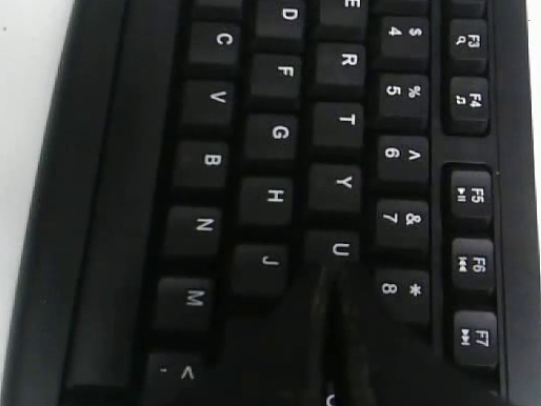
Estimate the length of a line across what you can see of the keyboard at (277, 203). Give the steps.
Real size ≈ 14.1 cm
Edges: (33, 203), (534, 203)
Size in pixels = 534 − 33 = 501 px
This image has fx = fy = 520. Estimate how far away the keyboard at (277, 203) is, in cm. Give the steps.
Distance from the camera = focal length × real size ÷ size in pixels = 520 × 14.1 ÷ 501 = 14.6 cm
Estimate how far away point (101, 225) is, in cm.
14.1
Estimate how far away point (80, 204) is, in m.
0.145
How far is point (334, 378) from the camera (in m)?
0.106
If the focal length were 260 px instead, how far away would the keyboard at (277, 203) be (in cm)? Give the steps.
Distance from the camera = focal length × real size ÷ size in pixels = 260 × 14.1 ÷ 501 = 7.3 cm
